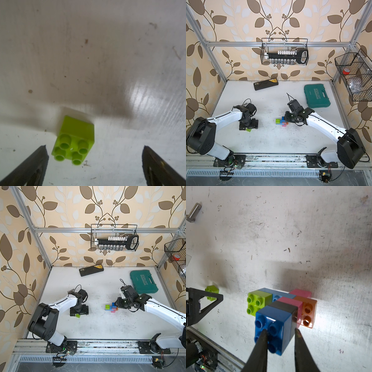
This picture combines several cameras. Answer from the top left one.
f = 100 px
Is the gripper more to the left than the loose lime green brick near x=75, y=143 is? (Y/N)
N
